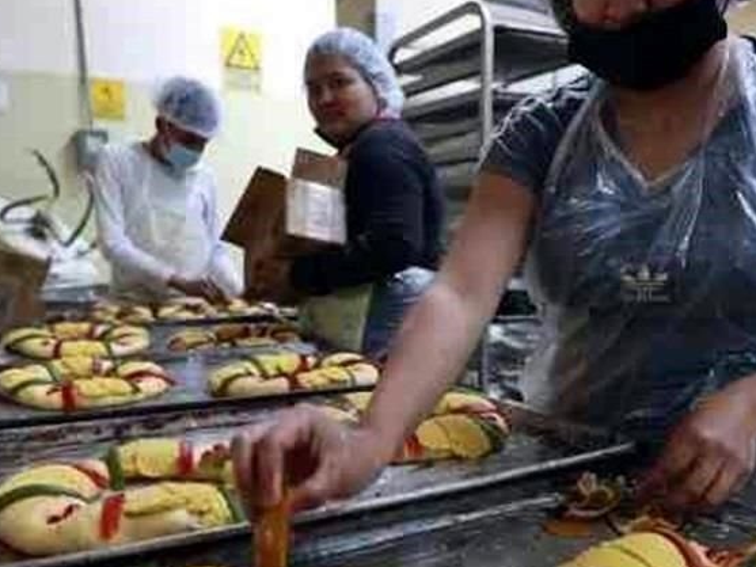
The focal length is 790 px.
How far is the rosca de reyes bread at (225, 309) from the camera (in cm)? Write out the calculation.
Edges: (156, 309), (281, 309)
Real size ≈ 39.1 cm
Size in pixels = 281 - 156 = 125 px
Distance from the camera = focal length * real size / size in pixels = 790 * 39.1 / 125 = 247.1 cm
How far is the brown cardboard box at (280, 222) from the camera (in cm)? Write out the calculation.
Edges: (277, 171), (277, 302)
Real size ≈ 31.6 cm
Size in pixels = 302 - 171 = 131 px
Distance from the camera = focal length * real size / size in pixels = 790 * 31.6 / 131 = 190.6 cm
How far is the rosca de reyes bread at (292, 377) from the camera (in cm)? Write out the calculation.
Edges: (207, 382), (377, 367)
Real size ≈ 32.7 cm
Size in pixels = sqrt((377 - 207)^2 + (382 - 367)^2) = 171 px
Distance from the camera = focal length * real size / size in pixels = 790 * 32.7 / 171 = 151.1 cm
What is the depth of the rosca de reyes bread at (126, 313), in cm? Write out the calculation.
Edges: (90, 310), (154, 317)
Real size ≈ 19.7 cm
Size in pixels = sqrt((154 - 90)^2 + (317 - 310)^2) = 64 px
Distance from the camera = focal length * real size / size in pixels = 790 * 19.7 / 64 = 243.2 cm
